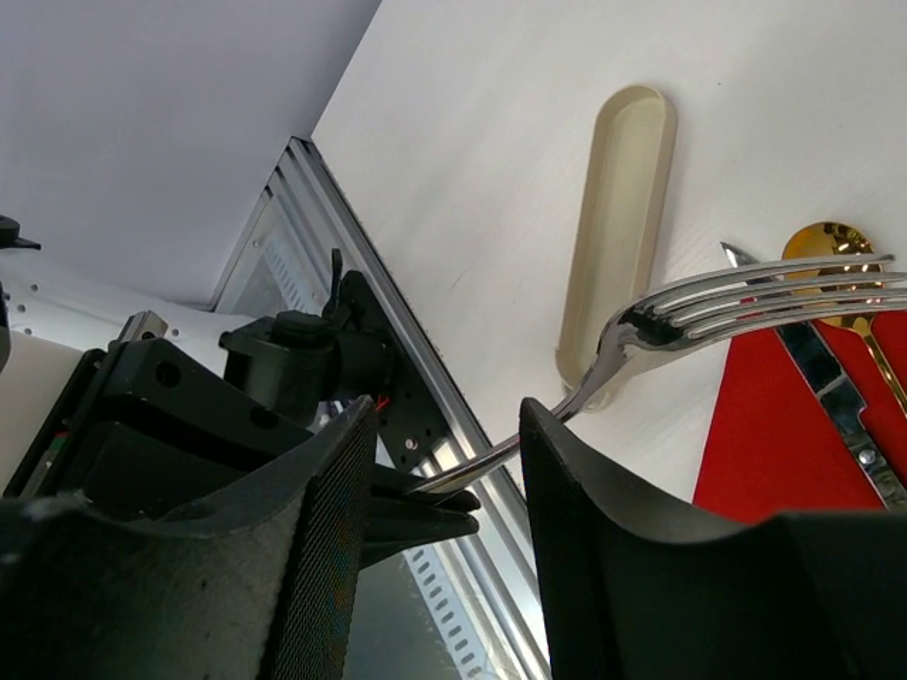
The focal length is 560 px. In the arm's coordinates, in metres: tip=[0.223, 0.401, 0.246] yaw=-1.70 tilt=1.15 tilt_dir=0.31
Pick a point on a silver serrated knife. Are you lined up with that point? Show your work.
Silver serrated knife: at (836, 393)
Spot straight below the gripper: (721, 401)
Error right in the image ≈ 0.056 m
Error up in the image ≈ 0.005 m
Image right, in the arm's axes = (cos(yaw), sin(yaw)) = (cos(-1.70), sin(-1.70)) = (-0.129, -0.992)
Image up, in the arm's axes = (-sin(yaw), cos(yaw)) = (0.992, -0.129)
Move = error right × image right + error up × image up = 0.056 × (-0.129, -0.992) + 0.005 × (0.992, -0.129) = (-0.002, -0.056) m
Goal = tip + move = (0.223, 0.401) + (-0.002, -0.056) = (0.221, 0.345) m
Distance to move = √((-0.002)² + (-0.056)²) = 0.056 m
Lined up (within 0.02 m)? 0.056 ≥ 0.02, so no
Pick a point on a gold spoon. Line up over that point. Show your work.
Gold spoon: at (824, 237)
Spot straight below the gripper: (721, 401)
Error right in the image ≈ 0.057 m
Error up in the image ≈ 0.079 m
Image right, in the arm's axes = (cos(yaw), sin(yaw)) = (cos(-1.70), sin(-1.70)) = (-0.129, -0.992)
Image up, in the arm's axes = (-sin(yaw), cos(yaw)) = (0.992, -0.129)
Move = error right × image right + error up × image up = 0.057 × (-0.129, -0.992) + 0.079 × (0.992, -0.129) = (0.071, -0.067) m
Goal = tip + move = (0.223, 0.401) + (0.071, -0.067) = (0.294, 0.334) m
Distance to move = √(0.071² + (-0.067)²) = 0.098 m
Lined up before moving (within 0.02 m)? 0.098 ≥ 0.02, so no
